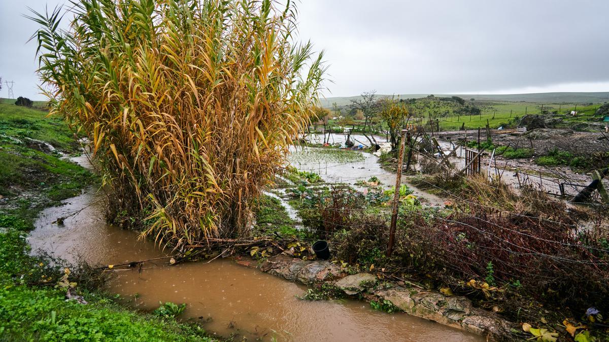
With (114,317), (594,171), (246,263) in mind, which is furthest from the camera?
(594,171)

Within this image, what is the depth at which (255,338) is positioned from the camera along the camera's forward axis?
358 cm

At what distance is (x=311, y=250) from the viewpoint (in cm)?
530

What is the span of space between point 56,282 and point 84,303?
0.70 m

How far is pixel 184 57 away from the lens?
184 inches

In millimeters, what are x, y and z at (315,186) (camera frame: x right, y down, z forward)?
(369, 532, 10609)

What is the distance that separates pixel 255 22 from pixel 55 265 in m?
4.84

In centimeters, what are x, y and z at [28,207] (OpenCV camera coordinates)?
(-665, 88, 757)

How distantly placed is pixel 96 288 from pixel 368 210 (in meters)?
5.39

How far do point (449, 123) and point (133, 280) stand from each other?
3954 centimetres

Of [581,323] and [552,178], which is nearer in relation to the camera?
[581,323]

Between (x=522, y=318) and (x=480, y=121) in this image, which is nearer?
(x=522, y=318)

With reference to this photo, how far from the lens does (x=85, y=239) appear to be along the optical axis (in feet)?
20.3

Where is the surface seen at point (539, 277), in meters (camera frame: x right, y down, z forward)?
(2.62, 1.19, 3.50)

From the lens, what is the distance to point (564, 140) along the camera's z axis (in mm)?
17031

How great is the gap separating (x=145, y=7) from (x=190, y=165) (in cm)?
224

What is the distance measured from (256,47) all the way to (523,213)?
4922 mm

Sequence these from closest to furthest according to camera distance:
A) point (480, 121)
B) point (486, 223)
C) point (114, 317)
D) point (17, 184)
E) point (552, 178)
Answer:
point (114, 317)
point (486, 223)
point (17, 184)
point (552, 178)
point (480, 121)

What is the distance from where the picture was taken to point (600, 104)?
1704 inches

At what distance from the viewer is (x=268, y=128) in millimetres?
5160

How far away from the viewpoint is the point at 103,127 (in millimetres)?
5195

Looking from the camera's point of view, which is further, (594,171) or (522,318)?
(594,171)

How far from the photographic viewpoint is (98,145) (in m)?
4.57
